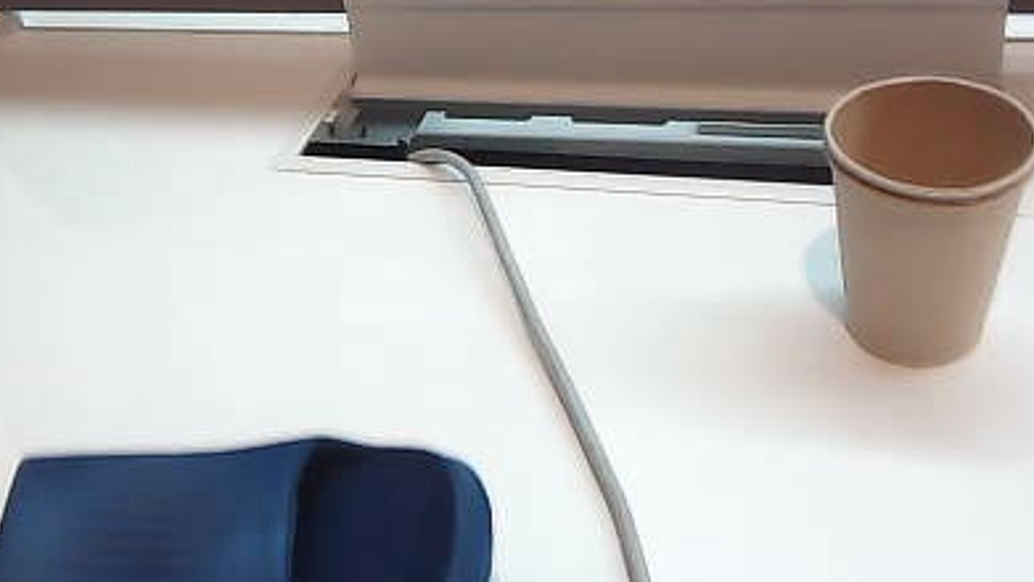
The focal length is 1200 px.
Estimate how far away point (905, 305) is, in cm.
47.4
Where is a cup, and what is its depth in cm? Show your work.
Pixel: (932, 152)
Endpoints: (933, 78), (933, 363)
Apparent span = 363 - 78 = 285 px
Physical span ~ 11.5 cm
Depth = focal length * physical span / apparent span = 1200 * 11.5 / 285 = 48.4 cm
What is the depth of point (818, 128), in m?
0.642
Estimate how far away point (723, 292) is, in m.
0.554
